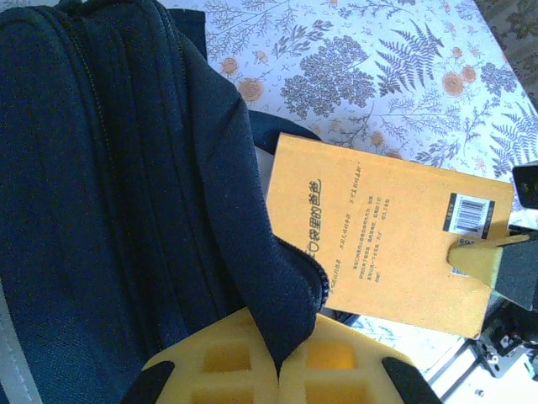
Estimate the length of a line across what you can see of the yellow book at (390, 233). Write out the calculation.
Real size ~ 13.8 cm
Edge pixels: (373, 315), (406, 162)
Apparent size = sqrt((406 - 373)**2 + (315 - 162)**2) = 157 px
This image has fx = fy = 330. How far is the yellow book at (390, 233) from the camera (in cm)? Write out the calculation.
Depth = focal length * real size / apparent size = 330 * 13.8 / 157 = 29.0 cm
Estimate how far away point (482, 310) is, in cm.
28.4
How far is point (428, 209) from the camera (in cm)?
28.4
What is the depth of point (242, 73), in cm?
41.2
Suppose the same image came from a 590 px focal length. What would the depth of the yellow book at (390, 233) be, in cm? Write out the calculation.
Depth = focal length * real size / apparent size = 590 * 13.8 / 157 = 51.9 cm
